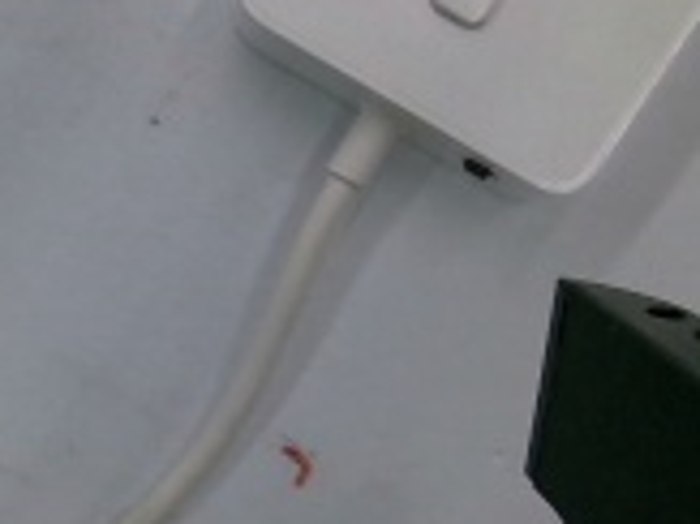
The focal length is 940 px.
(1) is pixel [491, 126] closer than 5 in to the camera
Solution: No
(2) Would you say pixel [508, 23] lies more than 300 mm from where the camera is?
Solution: No
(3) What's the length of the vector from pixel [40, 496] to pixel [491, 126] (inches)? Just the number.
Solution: 5.6
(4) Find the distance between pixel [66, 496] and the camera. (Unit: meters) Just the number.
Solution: 0.232
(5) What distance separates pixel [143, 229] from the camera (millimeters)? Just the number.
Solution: 231
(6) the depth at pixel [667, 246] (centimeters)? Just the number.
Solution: 24.5
